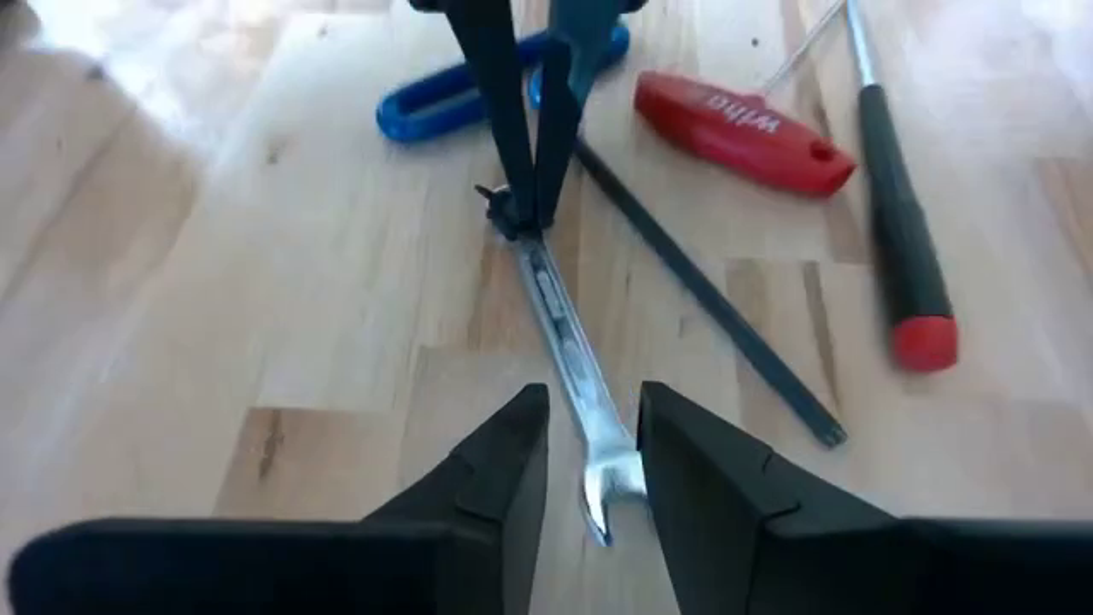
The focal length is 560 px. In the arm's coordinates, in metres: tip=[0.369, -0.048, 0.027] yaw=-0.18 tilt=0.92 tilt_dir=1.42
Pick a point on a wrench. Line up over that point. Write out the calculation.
Wrench: at (572, 366)
Going straight down, the gripper lands at: (598, 451)
Offset right in the image ~ -0.005 m
Offset up in the image ~ 0.022 m
Image right, in the arm's axes = (cos(yaw), sin(yaw)) = (cos(-0.18), sin(-0.18)) = (0.984, -0.179)
Image up, in the arm's axes = (-sin(yaw), cos(yaw)) = (0.179, 0.984)
Move = offset right * image right + offset up * image up = -0.005 * (0.984, -0.179) + 0.022 * (0.179, 0.984) = (-0.001, 0.023) m
Goal = tip + move = (0.369, -0.048) + (-0.001, 0.023) = (0.368, -0.025) m
Length of the move = sqrt((-0.001)**2 + 0.023**2) = 0.023 m
Lined up before the move (within 0.02 m)? 0.023 >= 0.02, so no
